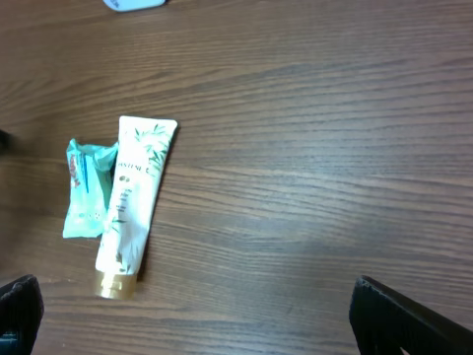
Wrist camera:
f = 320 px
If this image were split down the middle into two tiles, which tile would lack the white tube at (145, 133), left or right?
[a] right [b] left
a
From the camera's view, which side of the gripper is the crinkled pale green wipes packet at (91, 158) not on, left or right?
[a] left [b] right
b
